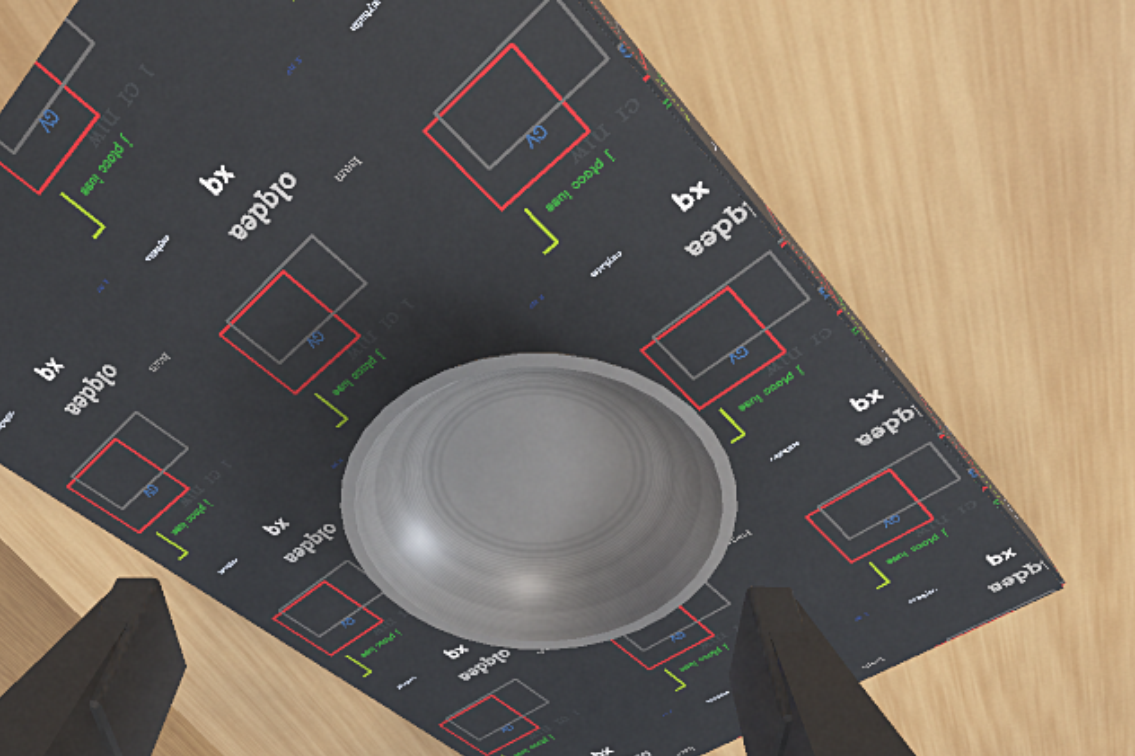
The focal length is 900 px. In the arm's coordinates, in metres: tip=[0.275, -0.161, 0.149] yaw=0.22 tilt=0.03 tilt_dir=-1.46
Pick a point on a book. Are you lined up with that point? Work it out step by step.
Book: pixel (378, 248)
Spot straight below the gripper: (476, 374)
Offset right in the image ≈ -0.021 m
Offset up in the image ≈ 0.017 m
Image right, in the arm's axes = (cos(yaw), sin(yaw)) = (cos(0.22), sin(0.22)) = (0.976, 0.218)
Image up, in the arm's axes = (-sin(yaw), cos(yaw)) = (-0.218, 0.976)
Move = offset right × image right + offset up × image up = -0.021 × (0.976, 0.218) + 0.017 × (-0.218, 0.976) = (-0.024, 0.012) m
New position = tip + move = (0.275, -0.161) + (-0.024, 0.012) = (0.251, -0.149) m
Length of the move = √((-0.024)² + 0.012²) = 0.027 m
Lined up (within 0.02 m)? 0.027 ≥ 0.02, so no
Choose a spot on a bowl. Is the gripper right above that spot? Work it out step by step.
Bowl: pixel (539, 501)
Spot straight below the gripper: (476, 374)
Offset right in the image ≈ 0.013 m
Offset up in the image ≈ -0.046 m
Image right, in the arm's axes = (cos(yaw), sin(yaw)) = (cos(0.22), sin(0.22)) = (0.976, 0.218)
Image up, in the arm's axes = (-sin(yaw), cos(yaw)) = (-0.218, 0.976)
Move = offset right × image right + offset up × image up = 0.013 × (0.976, 0.218) + (-0.046) × (-0.218, 0.976) = (0.023, -0.042) m
New position = tip + move = (0.275, -0.161) + (0.023, -0.042) = (0.298, -0.203) m
Length of the move = √(0.023² + (-0.042)²) = 0.048 m
Lined up (within 0.02 m)? 0.048 ≥ 0.02, so no
